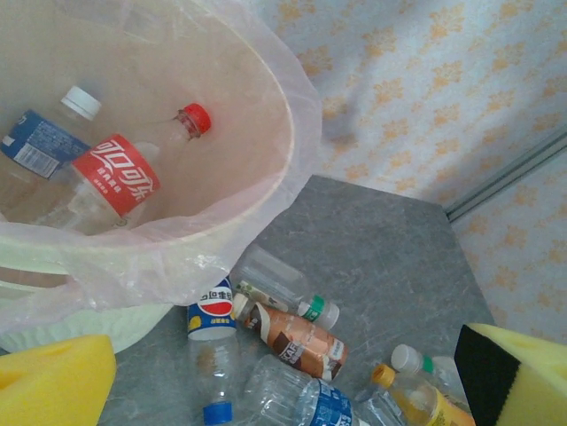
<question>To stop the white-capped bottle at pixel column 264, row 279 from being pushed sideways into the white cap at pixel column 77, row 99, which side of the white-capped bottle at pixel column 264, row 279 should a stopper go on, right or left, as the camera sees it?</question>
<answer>left</answer>
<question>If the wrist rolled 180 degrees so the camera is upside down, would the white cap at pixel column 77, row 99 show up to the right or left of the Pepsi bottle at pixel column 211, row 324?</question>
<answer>right</answer>
